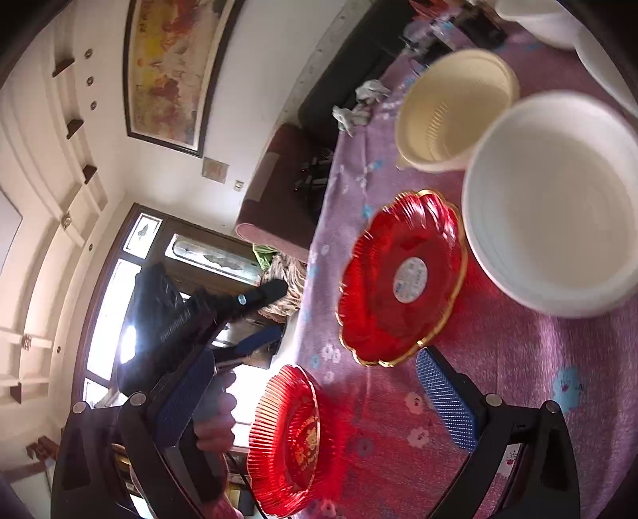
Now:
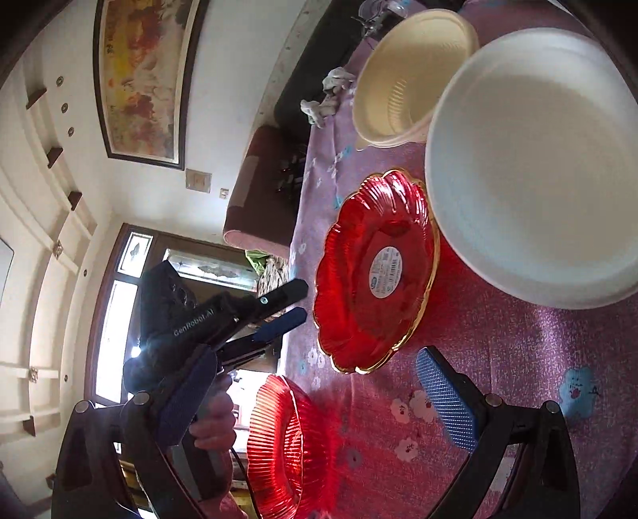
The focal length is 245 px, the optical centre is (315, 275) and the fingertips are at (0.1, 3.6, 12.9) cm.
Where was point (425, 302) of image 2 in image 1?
[450, 309]
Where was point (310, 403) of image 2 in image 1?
[321, 396]
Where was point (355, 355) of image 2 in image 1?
[376, 350]
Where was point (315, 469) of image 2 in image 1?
[321, 458]
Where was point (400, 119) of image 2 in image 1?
[437, 144]
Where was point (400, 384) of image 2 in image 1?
[416, 379]
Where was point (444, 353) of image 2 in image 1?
[456, 353]
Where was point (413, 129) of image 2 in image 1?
[453, 160]
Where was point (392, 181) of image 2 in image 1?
[426, 201]
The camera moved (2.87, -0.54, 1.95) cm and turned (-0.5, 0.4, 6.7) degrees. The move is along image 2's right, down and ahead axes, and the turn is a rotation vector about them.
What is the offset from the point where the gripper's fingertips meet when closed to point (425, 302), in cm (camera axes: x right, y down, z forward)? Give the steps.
Match in image 1: (450, 309)
Lens distortion: too large to triangulate
Estimated depth ≈ 11.9 cm
Right of the camera ≈ 5.8 cm
Down from the camera ≈ 1.4 cm
Offset = (right, down, depth) - fingertips = (5.8, 1.4, 11.9) - (0.1, 3.6, 12.9) = (5.7, -2.2, -1.0) cm
If I closed now, would that point be between the fingertips? no
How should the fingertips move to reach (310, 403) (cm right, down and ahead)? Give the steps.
Match in image 1: (321, 396)
Lens distortion: too large to triangulate
Estimated depth ≈ 22.6 cm
Right of the camera ≈ -0.5 cm
Down from the camera ≈ 13.1 cm
Offset = (right, down, depth) - fingertips = (-0.5, 13.1, 22.6) - (0.1, 3.6, 12.9) = (-0.6, 9.5, 9.7) cm
If I closed now, would that point be between the fingertips? no
